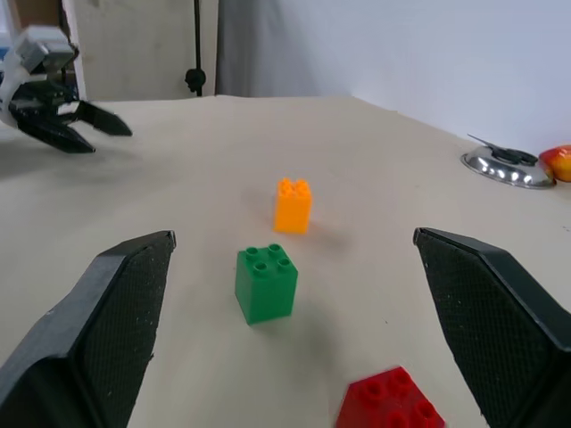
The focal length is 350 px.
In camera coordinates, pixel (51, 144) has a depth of 39.4 centimeters.
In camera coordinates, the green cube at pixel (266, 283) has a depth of 21.7 centimeters.
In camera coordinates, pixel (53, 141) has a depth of 39.1 centimeters.
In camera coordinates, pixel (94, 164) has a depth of 39.9 centimeters.
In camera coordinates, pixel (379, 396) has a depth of 15.6 centimeters.
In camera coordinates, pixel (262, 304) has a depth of 22.5 centimeters.
